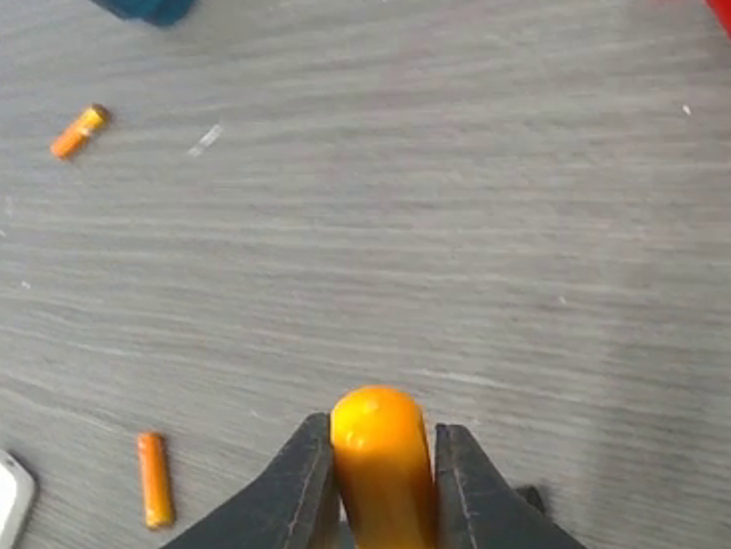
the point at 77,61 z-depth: 19.8 in
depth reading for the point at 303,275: 12.9 in
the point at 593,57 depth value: 10.7 in
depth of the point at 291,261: 13.2 in
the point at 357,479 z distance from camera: 4.9 in
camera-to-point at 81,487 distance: 15.1 in
